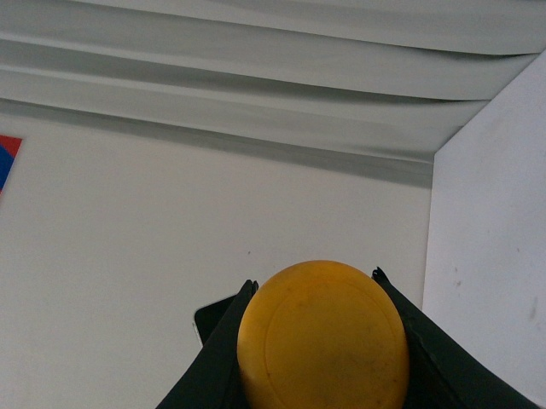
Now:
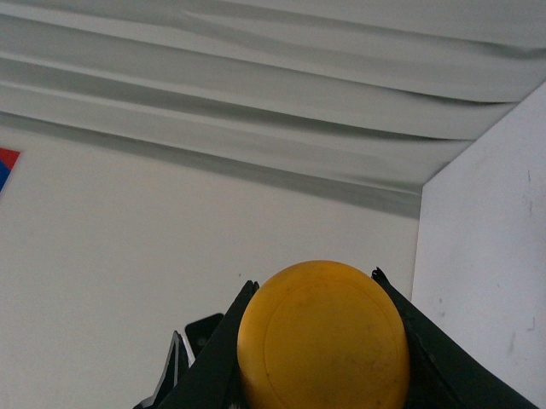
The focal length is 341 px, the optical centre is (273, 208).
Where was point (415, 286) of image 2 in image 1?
[429, 258]
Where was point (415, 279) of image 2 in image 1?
[428, 251]
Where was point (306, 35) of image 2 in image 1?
out of view
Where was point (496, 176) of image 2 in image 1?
[515, 136]
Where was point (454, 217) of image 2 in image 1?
[468, 183]
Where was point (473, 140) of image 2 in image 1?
[489, 99]
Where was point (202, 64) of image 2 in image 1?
[198, 31]
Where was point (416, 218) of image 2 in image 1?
[429, 188]
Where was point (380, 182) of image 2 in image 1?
[389, 152]
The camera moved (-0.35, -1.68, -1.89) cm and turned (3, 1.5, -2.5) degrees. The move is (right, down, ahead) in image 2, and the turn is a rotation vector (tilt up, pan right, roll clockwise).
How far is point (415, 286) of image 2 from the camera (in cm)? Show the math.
Same point in image 1: (429, 258)
Lens distortion: small
Without the rotation = (429, 258) rotated by (-3, -1.5, 2.5) degrees = (417, 282)
Disparity in y = 282 − 286 = -4 px, too small to triangulate
Depth ≈ 80.5 cm
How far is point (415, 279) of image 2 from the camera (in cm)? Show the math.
Same point in image 1: (428, 251)
Lens distortion: small
Without the rotation = (428, 251) rotated by (-3, -1.5, 2.5) degrees = (416, 275)
Disparity in y = 275 − 279 = -4 px, too small to triangulate
Depth ≈ 81.8 cm
